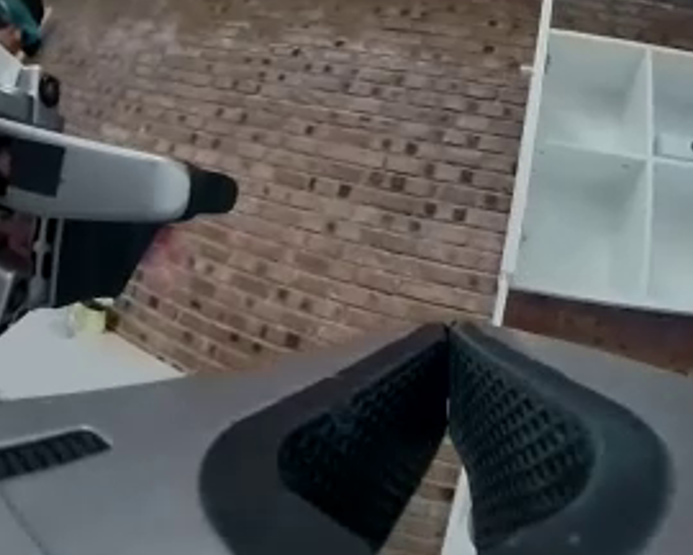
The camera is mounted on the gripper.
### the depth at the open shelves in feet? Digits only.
2.8

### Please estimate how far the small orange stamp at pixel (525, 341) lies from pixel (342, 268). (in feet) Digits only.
can't see any small orange stamp

